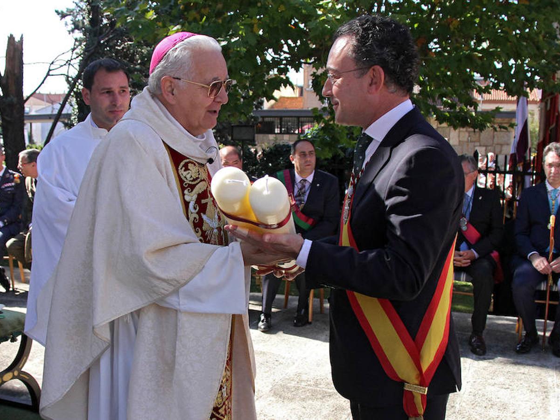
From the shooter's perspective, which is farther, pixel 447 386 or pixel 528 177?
pixel 528 177

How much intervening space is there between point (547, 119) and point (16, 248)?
7615mm

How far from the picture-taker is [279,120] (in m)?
27.6

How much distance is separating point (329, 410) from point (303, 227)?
258 cm

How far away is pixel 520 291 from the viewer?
529cm

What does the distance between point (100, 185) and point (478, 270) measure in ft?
14.7

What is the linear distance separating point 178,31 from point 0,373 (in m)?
4.40

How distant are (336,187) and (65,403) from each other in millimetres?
4528

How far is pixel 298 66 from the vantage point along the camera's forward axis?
300 inches

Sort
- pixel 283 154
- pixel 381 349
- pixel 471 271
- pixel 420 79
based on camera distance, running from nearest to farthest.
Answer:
pixel 381 349 → pixel 471 271 → pixel 420 79 → pixel 283 154

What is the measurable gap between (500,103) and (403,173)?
29867mm

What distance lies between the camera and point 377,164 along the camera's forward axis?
187 centimetres

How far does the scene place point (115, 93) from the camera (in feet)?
11.6

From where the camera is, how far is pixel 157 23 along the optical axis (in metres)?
7.00

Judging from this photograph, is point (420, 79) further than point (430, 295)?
Yes

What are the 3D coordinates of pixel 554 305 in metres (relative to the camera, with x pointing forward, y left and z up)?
(6.07, -2.93, -1.02)

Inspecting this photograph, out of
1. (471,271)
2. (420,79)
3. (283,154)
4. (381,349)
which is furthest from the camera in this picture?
(283,154)

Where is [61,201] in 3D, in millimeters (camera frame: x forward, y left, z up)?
(3168, 1208, 45)

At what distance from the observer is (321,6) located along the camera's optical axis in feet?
19.5

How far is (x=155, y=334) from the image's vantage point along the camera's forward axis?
1917 millimetres

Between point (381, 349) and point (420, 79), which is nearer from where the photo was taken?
point (381, 349)

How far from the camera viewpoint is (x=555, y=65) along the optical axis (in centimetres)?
726

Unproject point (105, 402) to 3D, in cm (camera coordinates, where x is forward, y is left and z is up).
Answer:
(197, 60, -66)
